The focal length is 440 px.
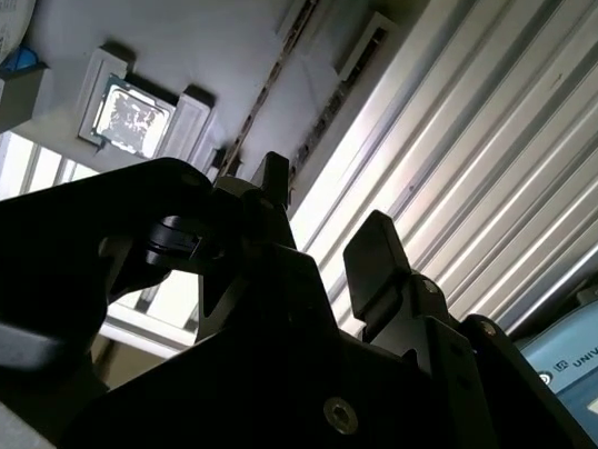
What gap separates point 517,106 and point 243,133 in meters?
0.161

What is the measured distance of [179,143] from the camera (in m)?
0.247

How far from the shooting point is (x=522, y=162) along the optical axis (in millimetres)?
272

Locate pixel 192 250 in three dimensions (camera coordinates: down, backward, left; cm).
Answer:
(0.7, -11.1, 2.7)

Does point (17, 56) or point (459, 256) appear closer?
point (17, 56)

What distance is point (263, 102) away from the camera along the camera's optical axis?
0.806ft

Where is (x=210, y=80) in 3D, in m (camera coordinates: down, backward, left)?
(-0.079, -0.240, 0.048)

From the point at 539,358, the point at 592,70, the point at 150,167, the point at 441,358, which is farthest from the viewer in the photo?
the point at 539,358

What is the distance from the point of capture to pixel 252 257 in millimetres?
100

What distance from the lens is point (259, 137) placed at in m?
0.255

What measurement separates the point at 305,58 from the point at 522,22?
119 mm

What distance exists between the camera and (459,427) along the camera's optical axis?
71 millimetres

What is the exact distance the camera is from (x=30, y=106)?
0.241 metres

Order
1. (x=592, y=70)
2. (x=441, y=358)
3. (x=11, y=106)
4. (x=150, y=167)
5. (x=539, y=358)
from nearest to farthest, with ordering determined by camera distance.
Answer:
(x=441, y=358) → (x=150, y=167) → (x=11, y=106) → (x=592, y=70) → (x=539, y=358)

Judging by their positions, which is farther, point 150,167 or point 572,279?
point 572,279

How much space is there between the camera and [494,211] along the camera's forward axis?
28.9cm

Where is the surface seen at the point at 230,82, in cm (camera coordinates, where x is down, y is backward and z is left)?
(-7.8, -24.1, 3.7)

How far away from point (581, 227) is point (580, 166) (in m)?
0.047

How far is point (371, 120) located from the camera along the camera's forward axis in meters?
0.258

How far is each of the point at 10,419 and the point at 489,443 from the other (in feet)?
0.234

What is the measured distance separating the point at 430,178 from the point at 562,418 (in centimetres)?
20.4

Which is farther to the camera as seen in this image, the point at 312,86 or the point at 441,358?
the point at 312,86

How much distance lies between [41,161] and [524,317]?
35.5 centimetres
